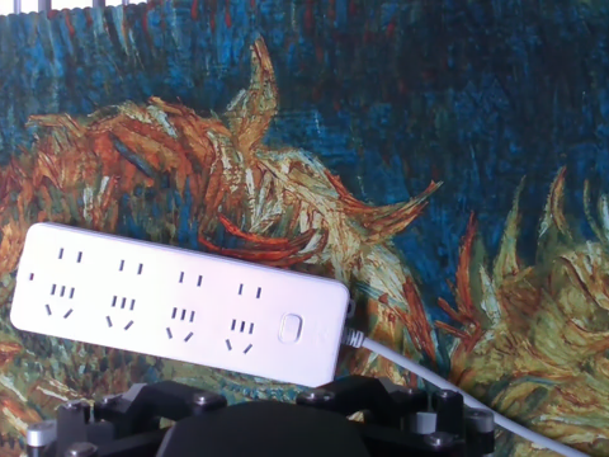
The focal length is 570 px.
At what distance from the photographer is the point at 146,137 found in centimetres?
41.7

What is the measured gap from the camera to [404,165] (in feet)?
1.418

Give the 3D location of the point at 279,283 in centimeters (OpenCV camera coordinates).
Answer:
(-1.7, 3.8, 39.8)

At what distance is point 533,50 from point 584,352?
0.228 metres

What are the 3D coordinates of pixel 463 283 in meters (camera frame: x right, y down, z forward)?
(0.118, 0.041, 0.436)

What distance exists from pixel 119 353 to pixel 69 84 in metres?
0.201

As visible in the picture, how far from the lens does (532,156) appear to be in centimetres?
43.9

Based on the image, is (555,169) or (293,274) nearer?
(293,274)

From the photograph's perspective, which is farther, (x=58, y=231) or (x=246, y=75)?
(x=246, y=75)

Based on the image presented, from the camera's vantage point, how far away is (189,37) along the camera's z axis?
1.373ft

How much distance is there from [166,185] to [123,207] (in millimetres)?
35

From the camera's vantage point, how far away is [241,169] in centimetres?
42.3

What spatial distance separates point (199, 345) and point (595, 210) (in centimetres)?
30.8

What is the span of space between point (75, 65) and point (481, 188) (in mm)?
314

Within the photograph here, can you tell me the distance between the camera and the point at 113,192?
0.416 metres

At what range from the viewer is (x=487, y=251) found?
437 mm

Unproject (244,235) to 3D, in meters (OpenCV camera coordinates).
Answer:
(-0.045, 0.005, 0.424)

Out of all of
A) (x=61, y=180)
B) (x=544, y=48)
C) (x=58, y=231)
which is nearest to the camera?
(x=58, y=231)

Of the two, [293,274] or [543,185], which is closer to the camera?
[293,274]

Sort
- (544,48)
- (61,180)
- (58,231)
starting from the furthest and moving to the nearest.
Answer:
(544,48), (61,180), (58,231)

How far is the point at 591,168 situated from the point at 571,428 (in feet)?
0.637

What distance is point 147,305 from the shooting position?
0.391 m

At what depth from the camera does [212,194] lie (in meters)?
0.421
